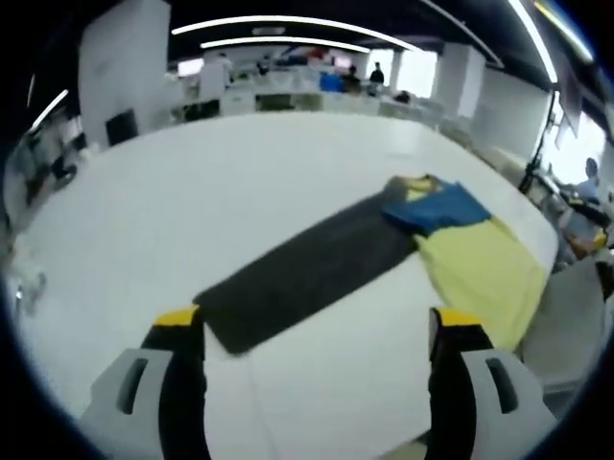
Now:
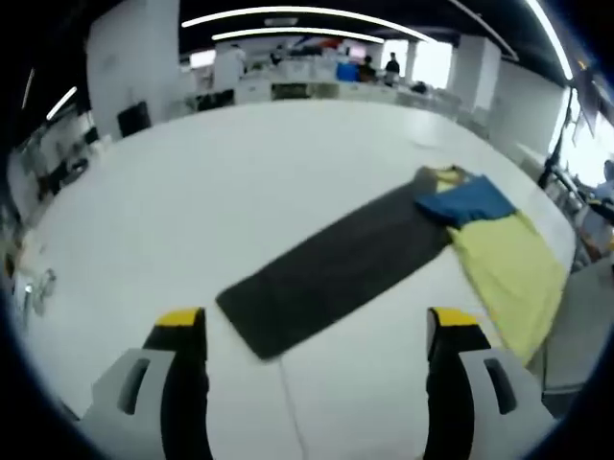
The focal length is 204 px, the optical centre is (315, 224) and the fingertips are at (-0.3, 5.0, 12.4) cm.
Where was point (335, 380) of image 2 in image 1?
[299, 377]
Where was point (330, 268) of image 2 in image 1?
[299, 272]
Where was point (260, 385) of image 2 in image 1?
[231, 379]
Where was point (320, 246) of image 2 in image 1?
[292, 252]
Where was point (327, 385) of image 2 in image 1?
[292, 381]
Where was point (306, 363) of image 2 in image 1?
[273, 360]
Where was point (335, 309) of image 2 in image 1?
[301, 310]
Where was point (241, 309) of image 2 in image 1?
[215, 309]
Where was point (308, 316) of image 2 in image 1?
[276, 316]
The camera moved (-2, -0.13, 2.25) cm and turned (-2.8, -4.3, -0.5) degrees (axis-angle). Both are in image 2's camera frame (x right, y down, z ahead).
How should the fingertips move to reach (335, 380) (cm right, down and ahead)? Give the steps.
Match in image 1: (299, 377)
Lens distortion: too large to triangulate
Depth ~ 13.8 cm
Right of the camera ~ 1.7 cm
Down from the camera ~ 13.6 cm
From the fingertips = (right, down, depth) - fingertips = (1.7, 13.6, 13.8) - (-0.3, 5.0, 12.4) = (2.0, 8.6, 1.4) cm
Between the fingers? no
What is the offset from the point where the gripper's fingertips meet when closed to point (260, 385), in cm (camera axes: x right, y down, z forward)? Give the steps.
Match in image 1: (231, 379)
Lens distortion: large, but it has little effect on this depth
Corrected for the turn = (231, 379) rotated by (2.8, 4.3, 0.5) degrees = (250, 359)
Parallax in y = 359 - 385 = -26 px
Pixels from centre = 359 - 224 = 135 px
Depth = (focal length * move down - pixels from centre * move ahead) / parallax = (204 * (-0.13) - 135 * 2.25) / (-26) = (-26.52 - 303.75) / (-26) = -330.27 / (-26) = 12.7 cm
Right of the camera ~ -4.6 cm
Down from the camera ~ 13.6 cm
From the fingertips = (right, down, depth) - fingertips = (-4.6, 13.6, 12.7) - (-0.3, 5.0, 12.4) = (-4.3, 8.6, 0.3) cm
Between the fingers? no
